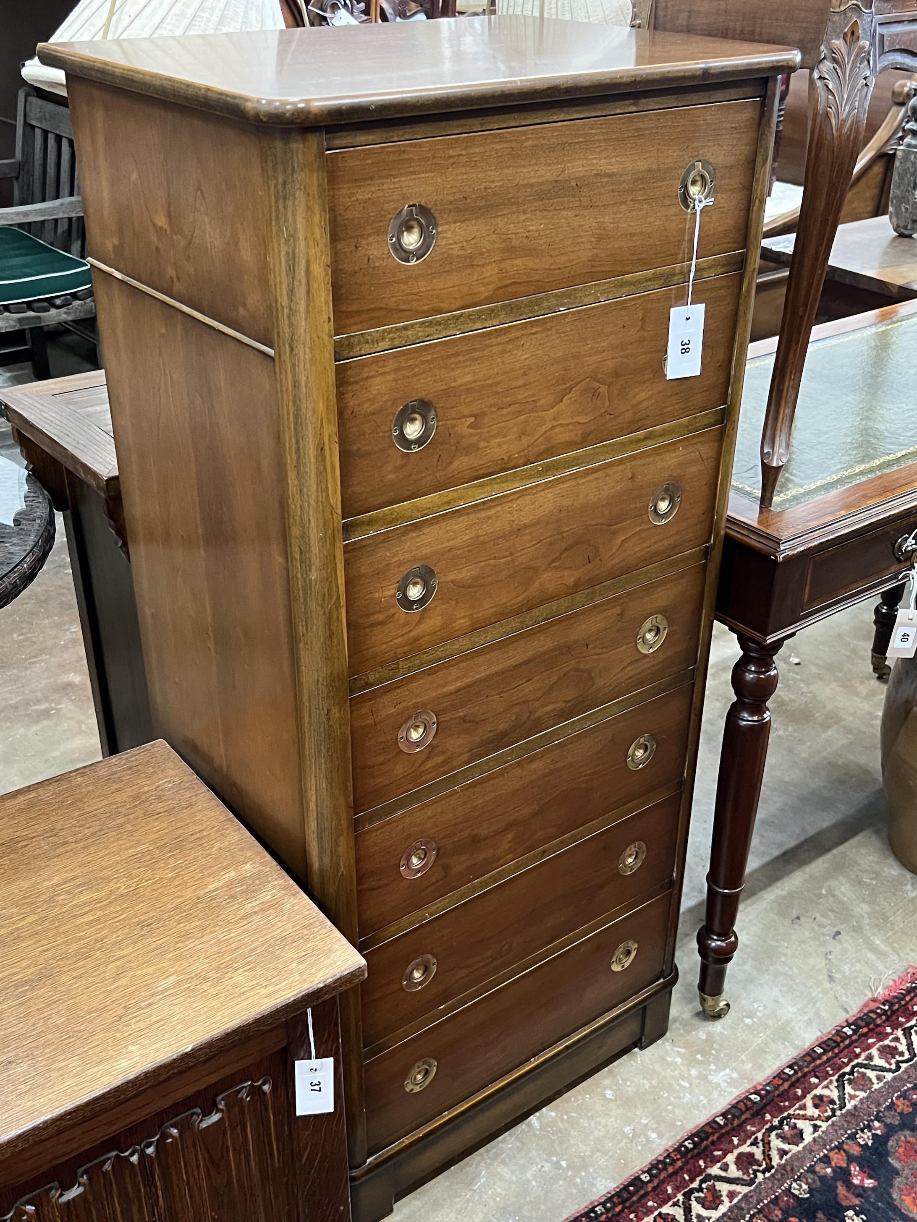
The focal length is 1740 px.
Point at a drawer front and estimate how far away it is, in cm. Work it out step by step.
Pixel: (532, 207)
Edges: (334, 251), (752, 163)
Apparent size = sqrt((752 - 334)^2 + (251 - 163)^2) = 427 px
Actual size: about 36.3 cm
Distance = focal length * actual size / apparent size = 1740 * 36.3 / 427 = 147.9 cm
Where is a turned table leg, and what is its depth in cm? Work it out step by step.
Pixel: (734, 813)
Edges: (708, 1014), (756, 641)
Apparent size = sqrt((756 - 708)^2 + (1014 - 641)^2) = 376 px
Actual size: about 43.8 cm
Distance = focal length * actual size / apparent size = 1740 * 43.8 / 376 = 202.7 cm
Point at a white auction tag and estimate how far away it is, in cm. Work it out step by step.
Pixel: (685, 341)
Edges: (681, 377), (688, 306)
Apparent size = sqrt((688 - 681)^2 + (377 - 306)^2) = 71 px
Actual size: about 6.8 cm
Distance = focal length * actual size / apparent size = 1740 * 6.8 / 71 = 166.6 cm
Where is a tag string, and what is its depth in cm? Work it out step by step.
Pixel: (697, 235)
Edges: (686, 318), (702, 196)
Apparent size = sqrt((702 - 686)^2 + (318 - 196)^2) = 123 px
Actual size: about 11.3 cm
Distance = focal length * actual size / apparent size = 1740 * 11.3 / 123 = 159.9 cm
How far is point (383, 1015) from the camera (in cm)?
176.8
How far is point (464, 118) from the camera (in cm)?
140.5
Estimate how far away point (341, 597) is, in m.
1.503
